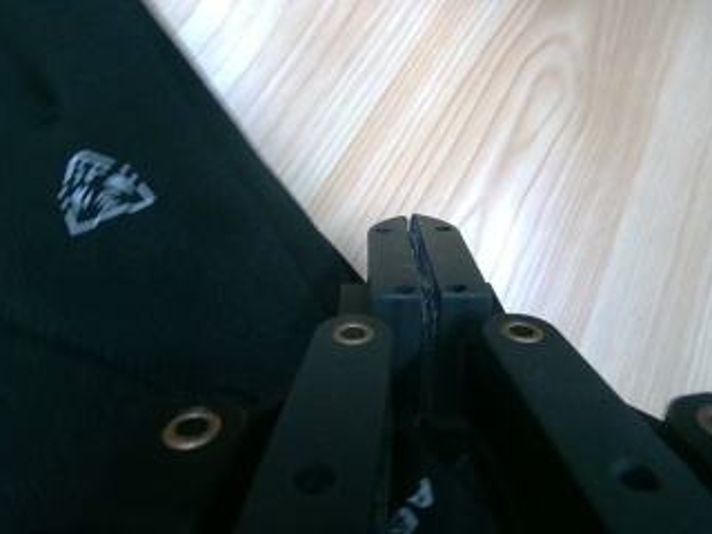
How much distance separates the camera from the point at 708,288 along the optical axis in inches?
5.27

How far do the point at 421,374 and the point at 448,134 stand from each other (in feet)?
0.24

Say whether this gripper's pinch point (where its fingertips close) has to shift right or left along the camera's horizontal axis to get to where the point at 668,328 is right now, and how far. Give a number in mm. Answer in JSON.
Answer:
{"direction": "right", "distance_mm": 71}

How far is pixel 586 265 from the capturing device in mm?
129

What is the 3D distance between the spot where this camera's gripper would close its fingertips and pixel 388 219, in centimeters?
1.9

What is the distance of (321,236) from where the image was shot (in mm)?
104

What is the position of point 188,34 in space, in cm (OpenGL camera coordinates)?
(-4.3, 6.0, -12.7)

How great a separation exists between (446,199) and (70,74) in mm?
90

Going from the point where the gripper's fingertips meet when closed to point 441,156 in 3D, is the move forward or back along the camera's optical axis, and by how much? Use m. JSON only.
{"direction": "forward", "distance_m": 0.019}

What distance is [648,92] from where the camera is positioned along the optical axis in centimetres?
15.0

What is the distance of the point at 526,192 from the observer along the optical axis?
0.432ft

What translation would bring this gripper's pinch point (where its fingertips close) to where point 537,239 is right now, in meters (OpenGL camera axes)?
(0.034, 0.010, -0.017)

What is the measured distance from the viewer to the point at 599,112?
145mm

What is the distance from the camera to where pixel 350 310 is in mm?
93

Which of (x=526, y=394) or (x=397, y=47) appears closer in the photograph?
(x=526, y=394)

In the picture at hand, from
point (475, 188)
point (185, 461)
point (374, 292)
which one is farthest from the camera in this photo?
point (475, 188)

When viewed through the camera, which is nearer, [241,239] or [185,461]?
[185,461]

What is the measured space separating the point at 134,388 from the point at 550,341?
2.86 inches

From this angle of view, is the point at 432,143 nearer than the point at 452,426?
No

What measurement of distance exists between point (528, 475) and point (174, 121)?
94 millimetres

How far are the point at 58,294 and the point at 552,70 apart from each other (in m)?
0.14

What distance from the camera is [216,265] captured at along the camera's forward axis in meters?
0.10

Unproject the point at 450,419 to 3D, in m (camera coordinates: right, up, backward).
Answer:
(0.018, -0.028, -0.089)

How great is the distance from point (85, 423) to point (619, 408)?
0.280 feet

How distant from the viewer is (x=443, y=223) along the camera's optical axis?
11.7 cm

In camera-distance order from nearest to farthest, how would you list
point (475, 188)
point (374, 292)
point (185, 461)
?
point (185, 461) → point (374, 292) → point (475, 188)

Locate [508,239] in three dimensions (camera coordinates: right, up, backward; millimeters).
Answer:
(40, 7, -126)
